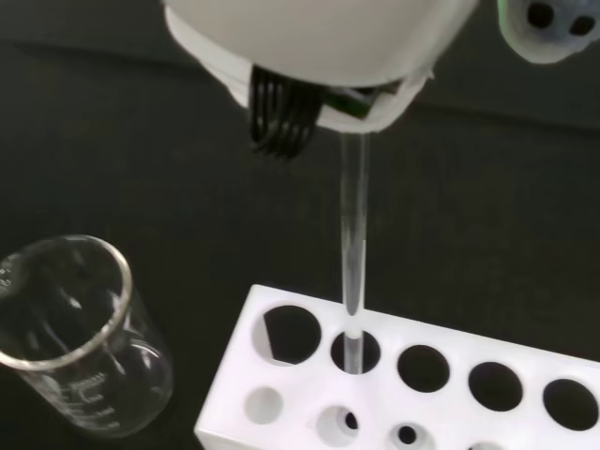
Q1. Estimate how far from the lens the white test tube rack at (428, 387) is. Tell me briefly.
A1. Looks like 31.6 cm.

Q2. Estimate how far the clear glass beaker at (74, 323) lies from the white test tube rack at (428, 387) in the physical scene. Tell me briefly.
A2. Around 19.0 cm, point to point.

